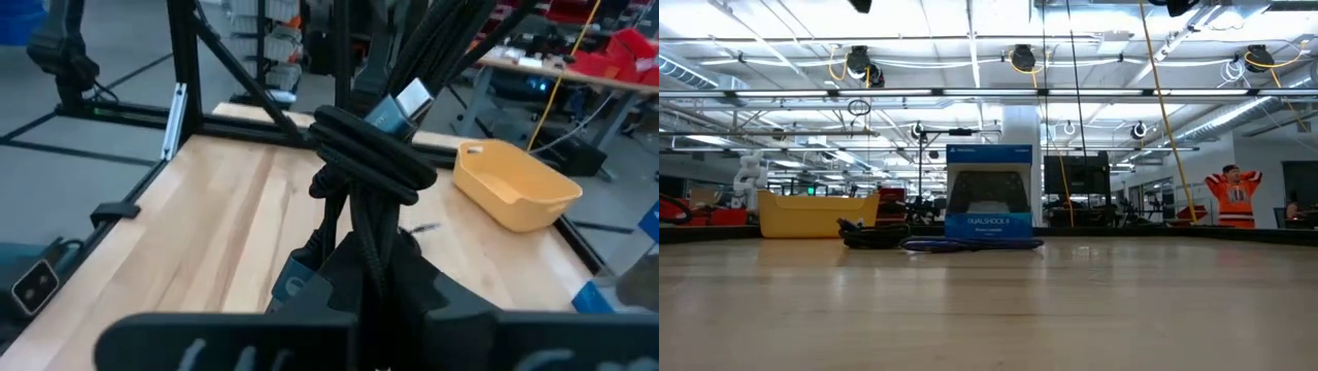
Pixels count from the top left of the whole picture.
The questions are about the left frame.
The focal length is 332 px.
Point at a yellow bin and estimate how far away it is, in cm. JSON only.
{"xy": [515, 186], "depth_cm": 66.4}
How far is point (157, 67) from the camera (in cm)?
331.6
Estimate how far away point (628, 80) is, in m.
2.230
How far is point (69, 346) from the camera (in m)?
0.315
